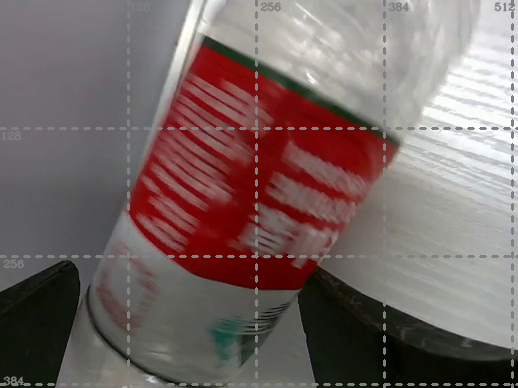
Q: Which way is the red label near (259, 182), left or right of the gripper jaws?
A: right
